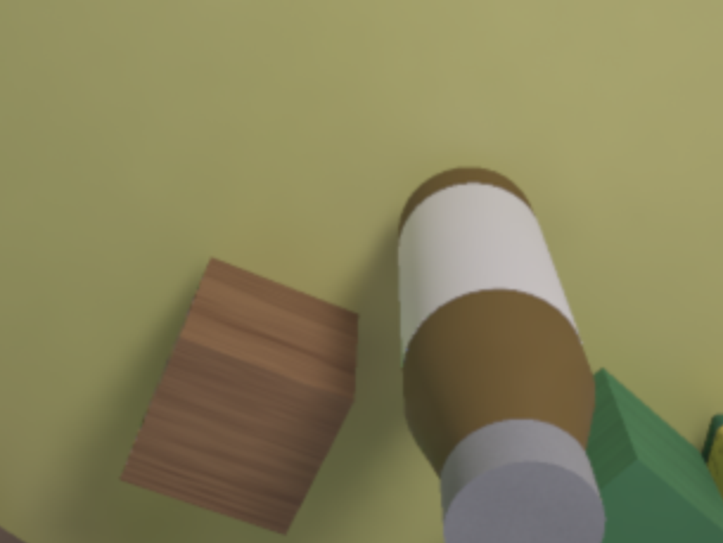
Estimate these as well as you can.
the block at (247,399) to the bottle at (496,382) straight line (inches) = 3.8
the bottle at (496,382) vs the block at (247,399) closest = bottle
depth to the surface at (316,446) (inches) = 11.1
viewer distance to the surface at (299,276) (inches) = 12.4
